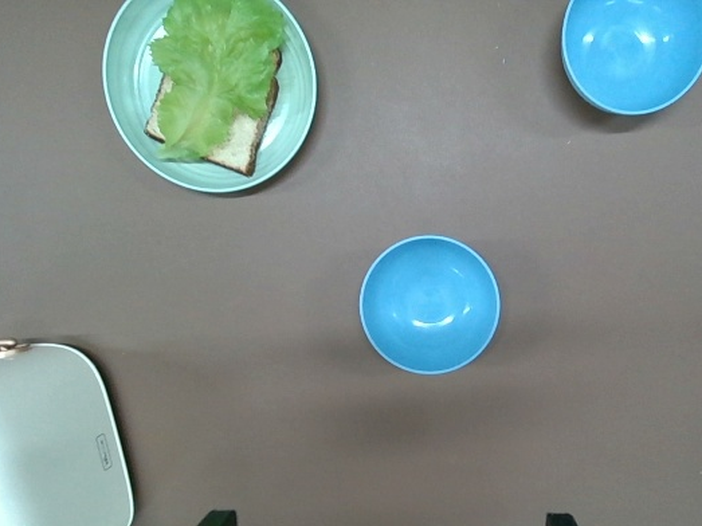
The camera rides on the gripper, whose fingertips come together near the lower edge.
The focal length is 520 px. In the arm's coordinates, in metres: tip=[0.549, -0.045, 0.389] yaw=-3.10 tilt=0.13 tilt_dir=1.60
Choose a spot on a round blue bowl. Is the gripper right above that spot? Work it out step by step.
Round blue bowl: pixel (430, 295)
Going straight down, the gripper lands at: (417, 308)
Error right in the image ≈ 0.014 m
Error up in the image ≈ 0.013 m
Image right, in the arm's axes = (cos(yaw), sin(yaw)) = (cos(-3.10), sin(-3.10)) = (-0.999, -0.042)
Image up, in the arm's axes = (-sin(yaw), cos(yaw)) = (0.042, -0.999)
Move = error right × image right + error up × image up = 0.014 × (-0.999, -0.042) + 0.013 × (0.042, -0.999) = (-0.013, -0.014) m
New position = tip + move = (0.549, -0.045) + (-0.013, -0.014) = (0.536, -0.059) m
Distance to move = √((-0.013)² + (-0.014)²) = 0.019 m
Lined up (within 0.02 m)? 0.019 < 0.02, so yes
